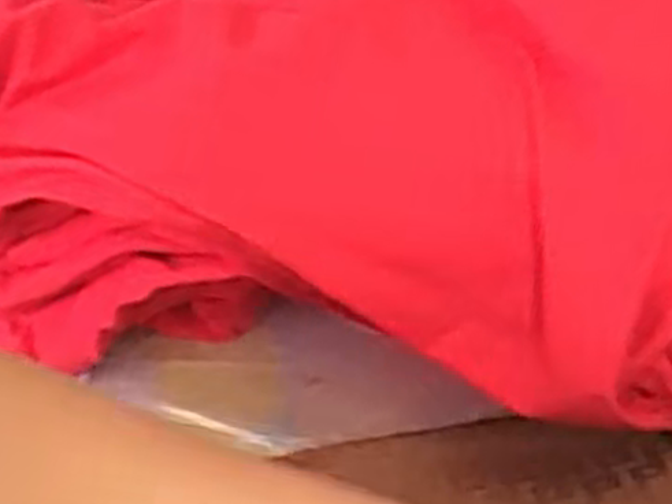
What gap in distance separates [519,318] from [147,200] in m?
0.183

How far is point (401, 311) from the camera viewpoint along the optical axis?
19.34 inches

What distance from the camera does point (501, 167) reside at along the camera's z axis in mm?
509

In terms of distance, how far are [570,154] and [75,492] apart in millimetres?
302

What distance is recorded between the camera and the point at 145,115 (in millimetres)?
528

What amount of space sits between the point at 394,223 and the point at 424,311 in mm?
43

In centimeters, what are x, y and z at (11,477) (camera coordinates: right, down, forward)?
(-8.5, 5.9, 27.9)

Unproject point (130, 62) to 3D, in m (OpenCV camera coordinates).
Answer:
(-0.106, -0.098, 0.539)

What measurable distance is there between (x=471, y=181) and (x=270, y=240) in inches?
4.07

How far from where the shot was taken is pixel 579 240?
482 millimetres

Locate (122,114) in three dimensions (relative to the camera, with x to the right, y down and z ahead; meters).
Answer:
(-0.108, -0.070, 0.531)

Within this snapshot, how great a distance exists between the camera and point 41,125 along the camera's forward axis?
537 mm

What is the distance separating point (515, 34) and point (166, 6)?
0.184 m

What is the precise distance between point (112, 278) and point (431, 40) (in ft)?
0.692

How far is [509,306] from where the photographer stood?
1.613ft

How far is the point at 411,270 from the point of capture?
1.579 ft

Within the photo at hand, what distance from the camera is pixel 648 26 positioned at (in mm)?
517

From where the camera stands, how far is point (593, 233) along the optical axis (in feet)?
1.580
